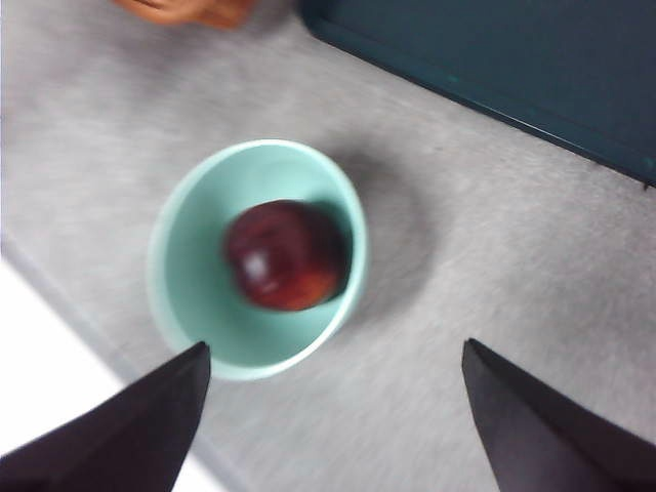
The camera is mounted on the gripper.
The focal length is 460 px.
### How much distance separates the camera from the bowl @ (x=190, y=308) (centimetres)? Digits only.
26.4

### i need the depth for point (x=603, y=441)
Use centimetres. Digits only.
7.5

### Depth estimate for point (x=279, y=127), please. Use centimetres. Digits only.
30.6

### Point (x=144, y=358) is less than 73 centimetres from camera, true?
Yes

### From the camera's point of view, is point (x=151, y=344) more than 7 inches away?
Yes

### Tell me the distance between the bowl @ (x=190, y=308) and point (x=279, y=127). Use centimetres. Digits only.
13.0

